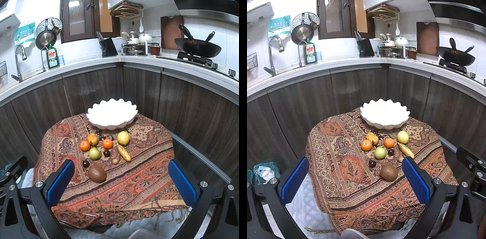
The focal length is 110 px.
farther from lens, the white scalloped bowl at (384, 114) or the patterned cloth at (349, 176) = the white scalloped bowl
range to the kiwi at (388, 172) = 335 millimetres
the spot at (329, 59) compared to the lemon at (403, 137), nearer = the lemon at (403, 137)
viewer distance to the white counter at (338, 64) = 598 millimetres
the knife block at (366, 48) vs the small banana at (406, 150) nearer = the small banana
